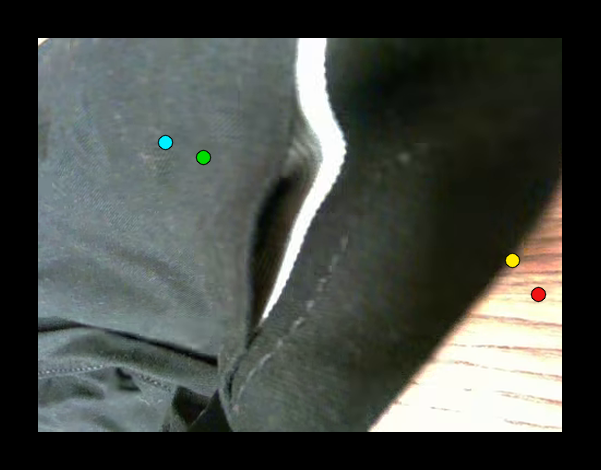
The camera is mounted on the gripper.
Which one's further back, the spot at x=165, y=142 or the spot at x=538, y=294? spot at x=165, y=142
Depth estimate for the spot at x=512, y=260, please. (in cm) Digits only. 11
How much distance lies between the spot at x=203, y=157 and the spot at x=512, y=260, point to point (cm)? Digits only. 11
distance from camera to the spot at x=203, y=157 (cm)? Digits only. 13
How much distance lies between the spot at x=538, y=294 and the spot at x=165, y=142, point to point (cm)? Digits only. 14
